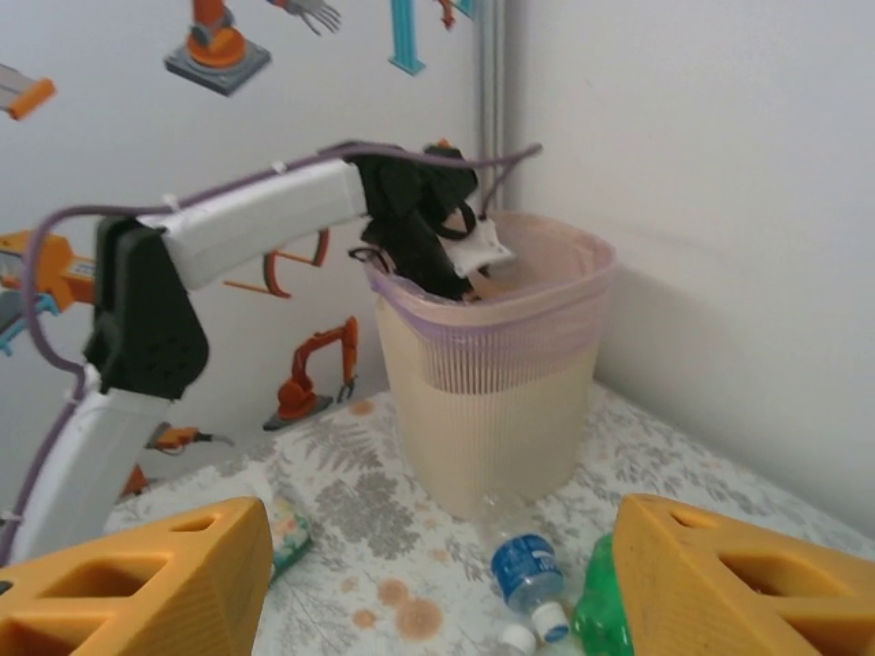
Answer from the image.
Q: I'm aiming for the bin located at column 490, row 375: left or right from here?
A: Right
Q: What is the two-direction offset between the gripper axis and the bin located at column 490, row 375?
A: 4.9 cm right, 20.3 cm down
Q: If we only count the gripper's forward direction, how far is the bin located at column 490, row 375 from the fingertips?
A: 38.3 cm
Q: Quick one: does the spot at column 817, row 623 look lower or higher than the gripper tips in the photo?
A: Lower
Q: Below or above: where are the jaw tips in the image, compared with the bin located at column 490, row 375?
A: Below
